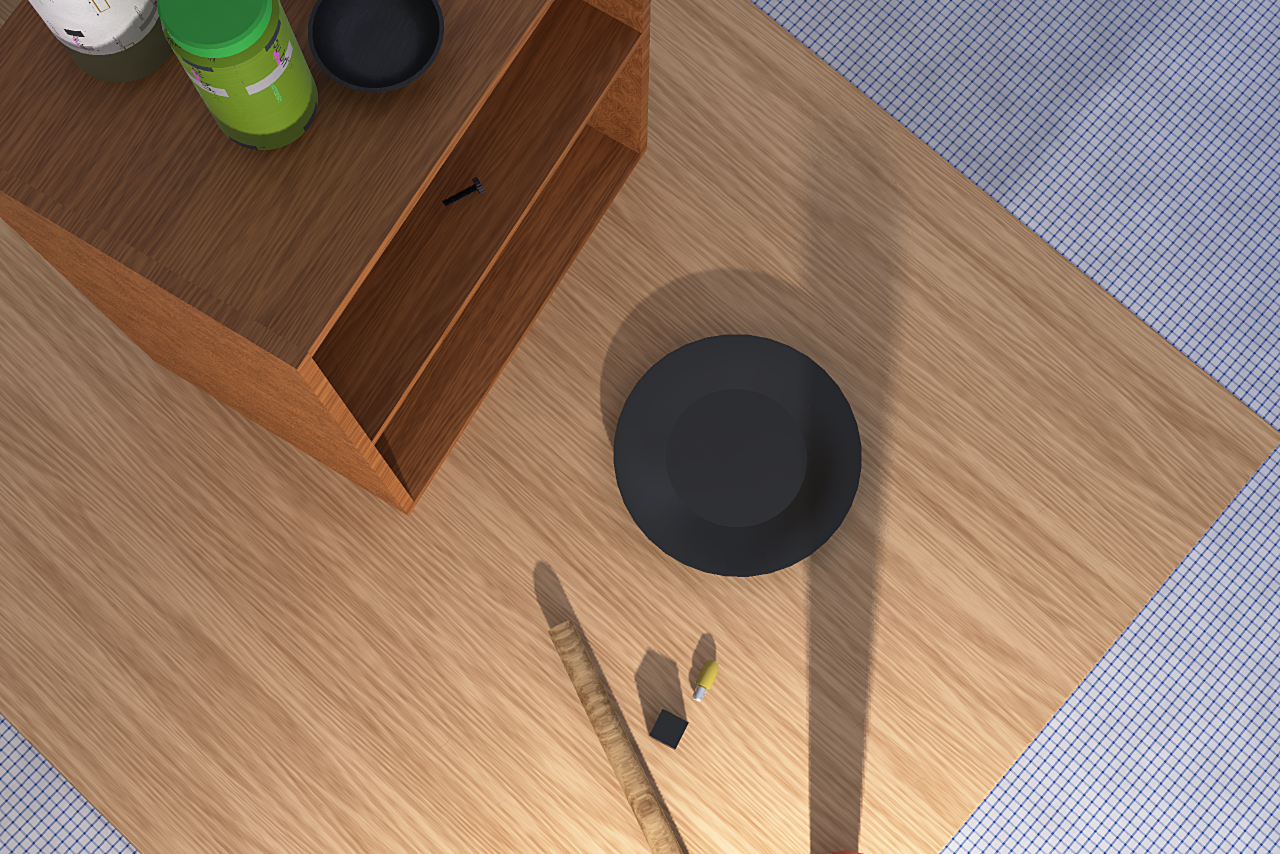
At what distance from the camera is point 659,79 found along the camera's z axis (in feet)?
5.38

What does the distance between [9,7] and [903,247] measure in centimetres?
94.9

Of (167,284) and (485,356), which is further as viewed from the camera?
(485,356)

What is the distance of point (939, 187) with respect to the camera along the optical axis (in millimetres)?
1616

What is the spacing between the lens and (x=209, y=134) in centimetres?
105.5

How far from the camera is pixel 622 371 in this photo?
61.80 inches

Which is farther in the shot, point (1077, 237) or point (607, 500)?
point (1077, 237)

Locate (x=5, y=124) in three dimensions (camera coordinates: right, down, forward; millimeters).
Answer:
(-417, -199, 1056)

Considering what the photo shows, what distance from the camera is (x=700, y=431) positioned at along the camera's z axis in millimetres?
1552

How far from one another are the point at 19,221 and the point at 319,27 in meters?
0.27

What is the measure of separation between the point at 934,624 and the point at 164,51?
0.86 metres

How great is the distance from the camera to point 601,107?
1.55 metres

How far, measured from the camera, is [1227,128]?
2.32 meters

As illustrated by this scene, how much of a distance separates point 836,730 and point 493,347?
0.49m

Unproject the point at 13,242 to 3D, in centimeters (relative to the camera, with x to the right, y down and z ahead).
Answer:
(-62.3, -18.3, 159.7)

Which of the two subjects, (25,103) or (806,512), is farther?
(806,512)

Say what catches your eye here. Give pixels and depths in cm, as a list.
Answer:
- bowl (375, 41): 106.7 cm
- cube (668, 729): 146.4 cm

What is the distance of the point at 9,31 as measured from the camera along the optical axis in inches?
42.18
